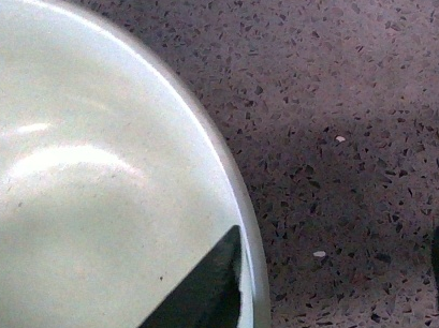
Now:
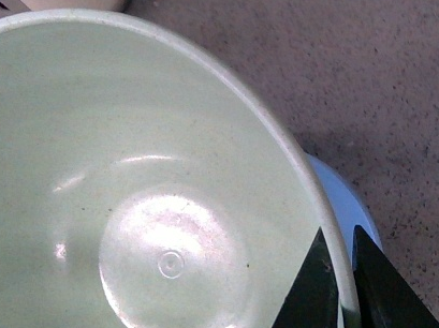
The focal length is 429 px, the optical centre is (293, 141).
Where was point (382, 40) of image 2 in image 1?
out of view
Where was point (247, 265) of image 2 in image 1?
moved
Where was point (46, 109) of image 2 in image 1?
out of view
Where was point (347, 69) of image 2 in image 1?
out of view
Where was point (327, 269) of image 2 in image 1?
on the gripper
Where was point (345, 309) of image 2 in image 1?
on the gripper
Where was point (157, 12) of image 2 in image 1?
out of view
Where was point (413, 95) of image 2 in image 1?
out of view
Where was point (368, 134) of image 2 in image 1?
out of view
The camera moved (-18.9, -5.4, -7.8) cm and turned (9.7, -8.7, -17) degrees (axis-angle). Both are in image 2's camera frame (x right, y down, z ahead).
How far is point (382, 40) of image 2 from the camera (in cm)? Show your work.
In image 1: out of view, so can't triangulate
Depth ≈ 28.9 cm
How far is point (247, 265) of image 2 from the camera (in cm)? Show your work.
In image 1: it moved, so can't triangulate
Depth ≈ 13.7 cm
